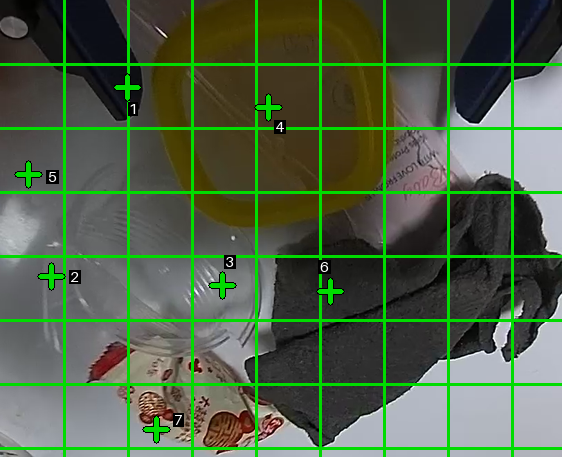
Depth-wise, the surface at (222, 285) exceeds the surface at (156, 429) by 2.8 centimeters.
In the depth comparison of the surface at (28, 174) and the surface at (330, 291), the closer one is the surface at (330, 291).
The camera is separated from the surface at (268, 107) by 13.8 centimeters.
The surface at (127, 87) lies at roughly 10.2 centimeters from the camera.
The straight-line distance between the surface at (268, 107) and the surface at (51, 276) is 15.1 centimeters.
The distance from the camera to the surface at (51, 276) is 20.4 centimeters.
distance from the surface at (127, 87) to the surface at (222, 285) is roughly 10.3 centimeters
